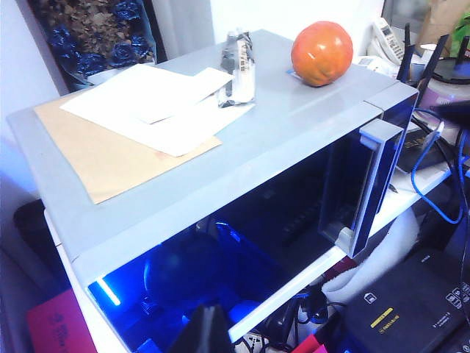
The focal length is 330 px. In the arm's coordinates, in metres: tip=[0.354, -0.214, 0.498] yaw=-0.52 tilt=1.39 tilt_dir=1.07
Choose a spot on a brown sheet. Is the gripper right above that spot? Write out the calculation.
Brown sheet: pixel (111, 162)
Where the gripper would land: below the image
Error right in the image ~ -0.139 m
Error up in the image ~ 0.228 m
Image right, in the arm's axes = (cos(yaw), sin(yaw)) = (cos(-0.52), sin(-0.52)) = (0.868, -0.497)
Image up, in the arm's axes = (-sin(yaw), cos(yaw)) = (0.497, 0.868)
Move = error right * image right + error up * image up = -0.139 * (0.868, -0.497) + 0.228 * (0.497, 0.868) = (-0.007, 0.267) m
Target = tip + move = (0.354, -0.214) + (-0.007, 0.267) = (0.347, 0.053) m
Length of the move = sqrt((-0.007)**2 + 0.267**2) = 0.267 m
Lined up (within 0.02 m)? 0.267 >= 0.02, so no
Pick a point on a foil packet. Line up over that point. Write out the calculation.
Foil packet: pixel (239, 70)
Where the gripper would land: below the image
Error right in the image ~ -0.006 m
Error up in the image ~ 0.414 m
Image right, in the arm's axes = (cos(yaw), sin(yaw)) = (cos(-0.52), sin(-0.52)) = (0.868, -0.497)
Image up, in the arm's axes = (-sin(yaw), cos(yaw)) = (0.497, 0.868)
Move = error right * image right + error up * image up = -0.006 * (0.868, -0.497) + 0.414 * (0.497, 0.868) = (0.201, 0.362) m
Target = tip + move = (0.354, -0.214) + (0.201, 0.362) = (0.555, 0.148) m
Length of the move = sqrt(0.201**2 + 0.362**2) = 0.414 m
Already lined up (within 0.02 m)? 0.414 >= 0.02, so no
